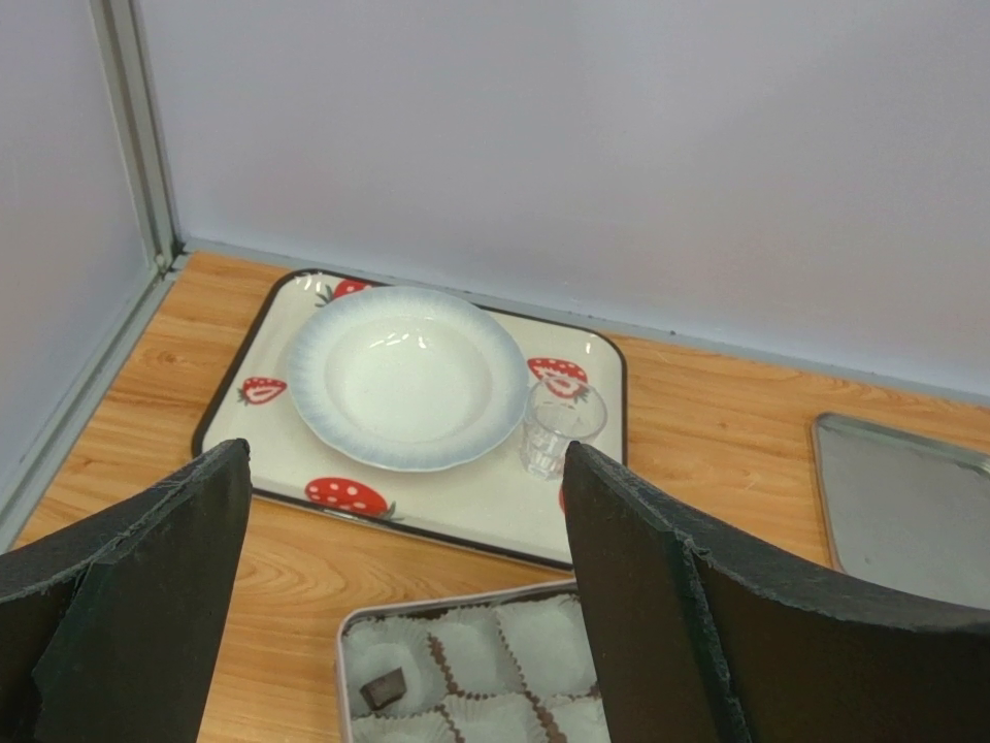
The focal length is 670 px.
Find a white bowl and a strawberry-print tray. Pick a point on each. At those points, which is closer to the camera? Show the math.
White bowl: pixel (406, 369), depth ≈ 61.2 cm
Strawberry-print tray: pixel (480, 507), depth ≈ 54.3 cm
Compare the depths: 54.3 < 61.2
Answer: strawberry-print tray
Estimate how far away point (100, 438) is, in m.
0.55
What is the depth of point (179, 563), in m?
0.10
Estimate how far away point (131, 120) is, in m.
0.63
